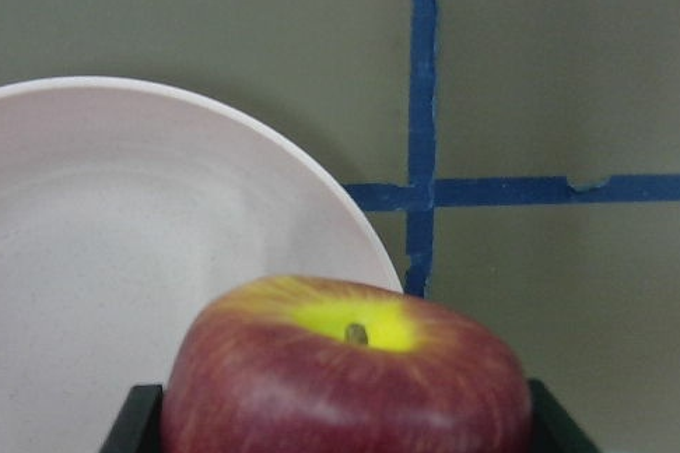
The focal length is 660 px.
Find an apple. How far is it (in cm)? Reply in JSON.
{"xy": [346, 421], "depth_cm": 10.3}
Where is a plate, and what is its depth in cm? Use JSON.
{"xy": [31, 243], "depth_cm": 21.4}
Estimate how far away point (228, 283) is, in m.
0.222
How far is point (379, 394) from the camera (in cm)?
10.6
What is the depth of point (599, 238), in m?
0.238
